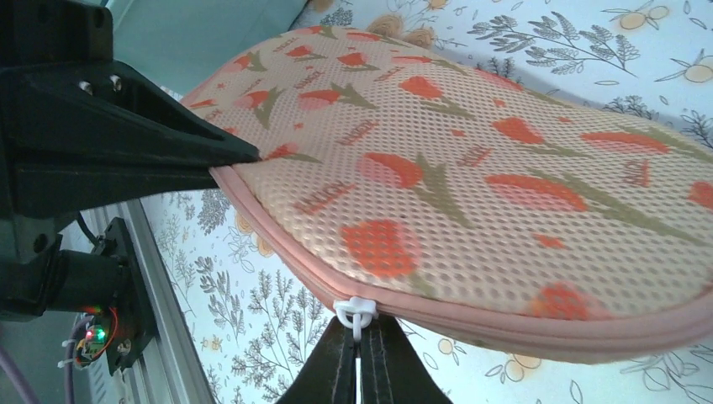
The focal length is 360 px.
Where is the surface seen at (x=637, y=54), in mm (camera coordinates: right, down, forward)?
(150, -81, 192)

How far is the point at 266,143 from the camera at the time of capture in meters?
0.16

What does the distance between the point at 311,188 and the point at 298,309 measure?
171 millimetres

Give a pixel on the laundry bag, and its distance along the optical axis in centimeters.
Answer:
(471, 168), 13.5 centimeters

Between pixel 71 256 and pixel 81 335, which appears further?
pixel 81 335

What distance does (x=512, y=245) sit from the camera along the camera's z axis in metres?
0.10

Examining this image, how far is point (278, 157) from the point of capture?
0.471 ft

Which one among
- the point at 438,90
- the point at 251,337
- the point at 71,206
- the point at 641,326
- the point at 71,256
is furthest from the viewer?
the point at 71,256

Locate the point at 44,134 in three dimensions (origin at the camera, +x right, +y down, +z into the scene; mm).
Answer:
(-101, -23, 115)

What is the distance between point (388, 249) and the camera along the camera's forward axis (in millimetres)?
96

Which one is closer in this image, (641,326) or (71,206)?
(641,326)

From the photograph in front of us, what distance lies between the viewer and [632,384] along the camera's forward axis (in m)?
0.15

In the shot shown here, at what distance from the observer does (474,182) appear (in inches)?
5.03

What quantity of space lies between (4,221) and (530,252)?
0.560 ft

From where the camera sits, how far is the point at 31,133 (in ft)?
0.37

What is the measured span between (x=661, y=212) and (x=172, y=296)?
0.39 meters

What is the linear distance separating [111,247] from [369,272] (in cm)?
47.4

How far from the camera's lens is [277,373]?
262mm
